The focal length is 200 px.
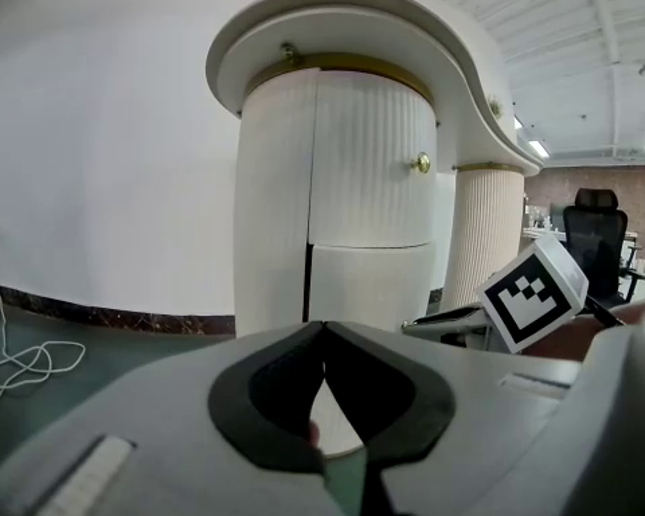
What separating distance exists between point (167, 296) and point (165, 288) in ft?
0.106

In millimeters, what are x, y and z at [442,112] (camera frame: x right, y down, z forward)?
(242, -279, 301)

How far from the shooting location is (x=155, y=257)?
2.006 feet

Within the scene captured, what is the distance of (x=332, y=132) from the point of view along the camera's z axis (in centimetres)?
21.0

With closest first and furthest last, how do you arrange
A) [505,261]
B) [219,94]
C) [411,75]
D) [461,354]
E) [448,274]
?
[461,354] → [411,75] → [219,94] → [505,261] → [448,274]

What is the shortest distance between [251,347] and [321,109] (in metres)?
0.248

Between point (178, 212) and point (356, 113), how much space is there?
68.0cm

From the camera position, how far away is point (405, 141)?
8.84 inches

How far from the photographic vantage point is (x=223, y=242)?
68.6cm

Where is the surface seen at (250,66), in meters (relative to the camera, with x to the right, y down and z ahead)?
(-0.109, -0.280, 0.210)

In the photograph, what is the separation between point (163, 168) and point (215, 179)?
0.645 feet

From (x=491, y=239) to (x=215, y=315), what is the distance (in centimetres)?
108.9

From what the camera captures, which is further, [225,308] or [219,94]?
[225,308]

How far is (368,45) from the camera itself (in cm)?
16.4

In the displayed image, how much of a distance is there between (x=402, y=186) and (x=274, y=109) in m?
0.198

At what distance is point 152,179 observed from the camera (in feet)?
1.784

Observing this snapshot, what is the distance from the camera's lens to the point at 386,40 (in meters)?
0.153

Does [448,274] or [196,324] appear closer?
[196,324]

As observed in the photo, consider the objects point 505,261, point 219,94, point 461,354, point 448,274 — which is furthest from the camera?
point 448,274

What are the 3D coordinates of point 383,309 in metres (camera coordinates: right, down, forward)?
(0.081, 0.070, 0.266)

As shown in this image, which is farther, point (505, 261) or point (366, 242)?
point (505, 261)

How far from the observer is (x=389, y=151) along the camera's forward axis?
0.222 metres

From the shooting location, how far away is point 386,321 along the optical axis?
27.0cm
